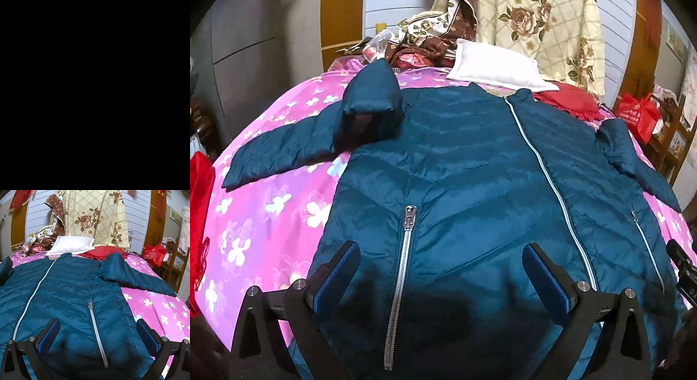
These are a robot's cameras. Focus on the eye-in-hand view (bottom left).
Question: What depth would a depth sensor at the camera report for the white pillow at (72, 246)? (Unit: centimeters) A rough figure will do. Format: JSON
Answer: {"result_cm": 73}

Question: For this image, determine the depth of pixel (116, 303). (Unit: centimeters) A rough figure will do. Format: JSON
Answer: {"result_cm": 23}

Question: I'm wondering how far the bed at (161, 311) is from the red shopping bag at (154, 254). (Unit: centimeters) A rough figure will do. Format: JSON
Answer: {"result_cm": 99}

